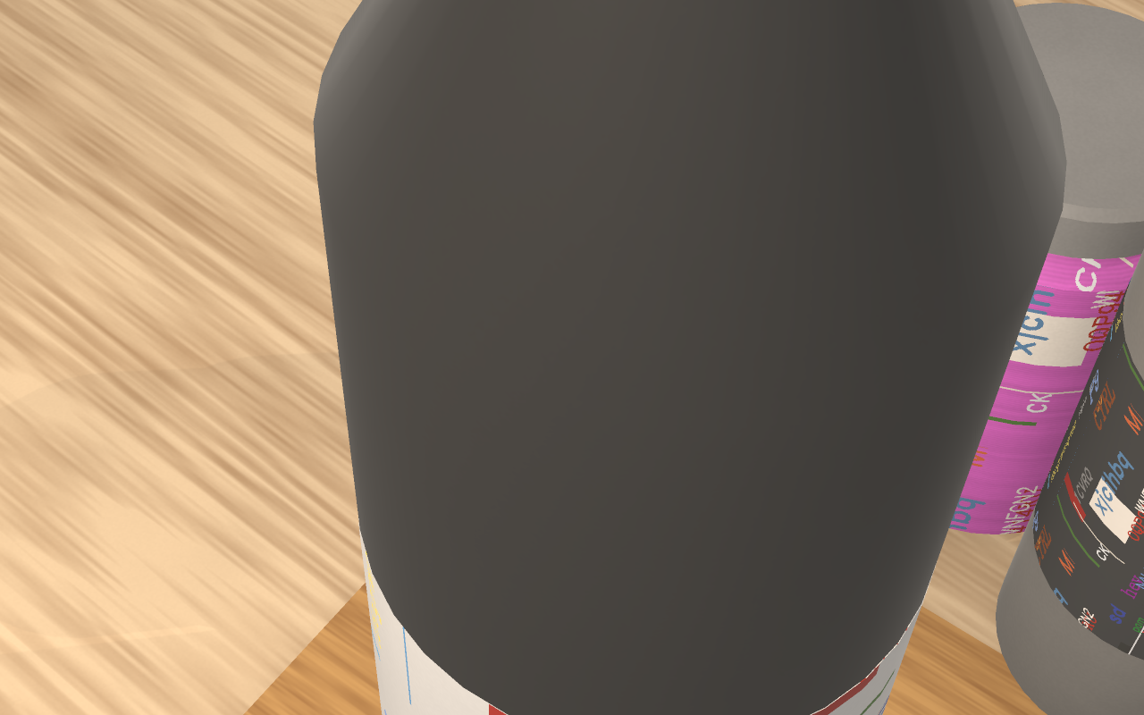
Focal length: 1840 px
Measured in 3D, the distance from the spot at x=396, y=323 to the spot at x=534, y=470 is 2.2 cm.
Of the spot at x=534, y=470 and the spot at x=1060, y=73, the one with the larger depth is the spot at x=1060, y=73.
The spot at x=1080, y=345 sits 39.2 cm from the camera.
